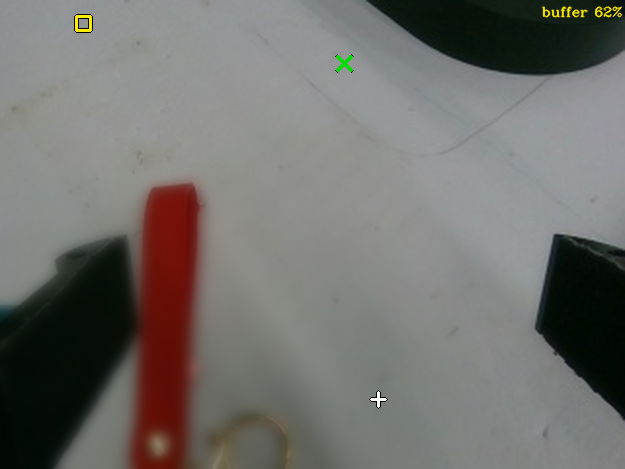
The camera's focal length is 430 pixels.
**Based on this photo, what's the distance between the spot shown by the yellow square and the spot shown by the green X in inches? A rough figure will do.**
6 inches

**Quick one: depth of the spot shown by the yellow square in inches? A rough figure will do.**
9 inches

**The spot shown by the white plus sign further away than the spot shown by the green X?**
no

